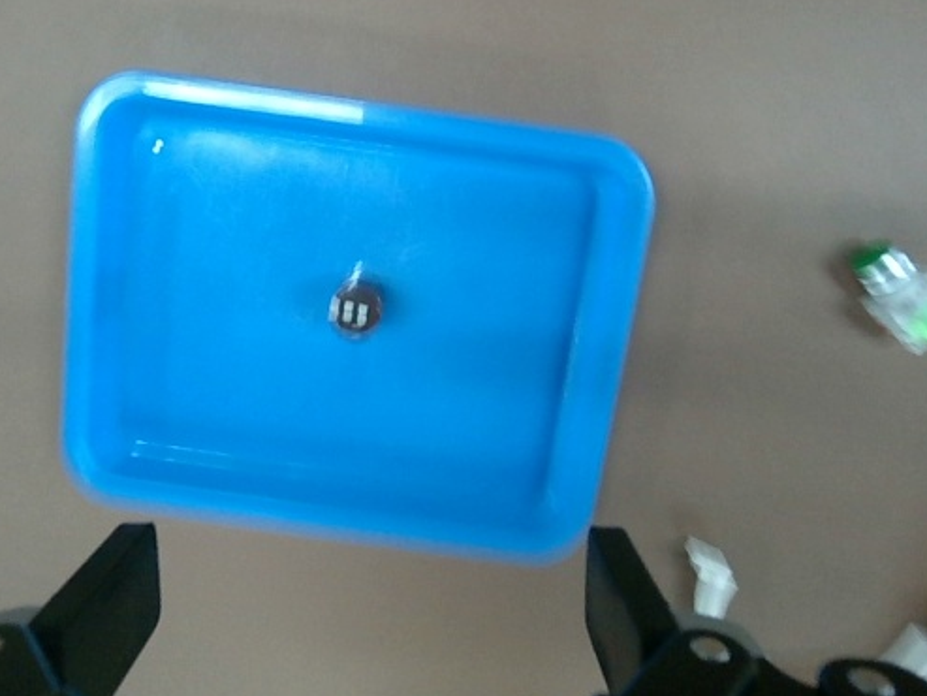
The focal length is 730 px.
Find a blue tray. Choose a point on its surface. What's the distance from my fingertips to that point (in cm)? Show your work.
Where the fingertips would meet: pixel (372, 567), depth: about 16.4 cm
Blue tray: pixel (435, 416), depth: about 47.0 cm
Forward = object depth - fingertip depth = 47.0 - 16.4 = 30.6 cm
Right of the fingertips: about 2.2 cm
Down from the fingertips: about 1.8 cm
Total distance = sqrt(forward^2 + right^2 + down^2) = sqrt(30.6^2 + 2.2^2 + 1.8^2) = 30.7 cm
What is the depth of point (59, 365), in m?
0.47
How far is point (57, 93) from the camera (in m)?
0.43
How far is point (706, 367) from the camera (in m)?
0.46
